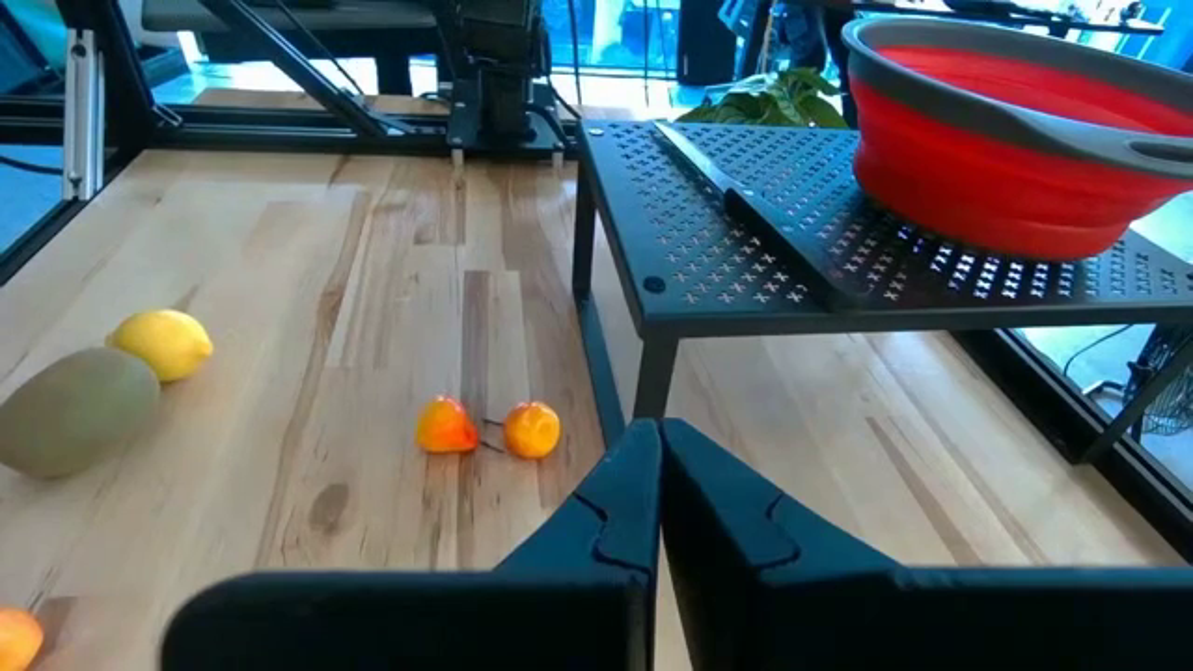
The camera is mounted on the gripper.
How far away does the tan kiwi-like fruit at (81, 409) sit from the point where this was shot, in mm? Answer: 297mm
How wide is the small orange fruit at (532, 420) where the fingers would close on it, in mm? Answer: 31mm
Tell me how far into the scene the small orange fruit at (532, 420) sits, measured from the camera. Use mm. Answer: 342mm
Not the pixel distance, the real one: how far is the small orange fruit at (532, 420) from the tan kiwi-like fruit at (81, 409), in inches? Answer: 8.8in
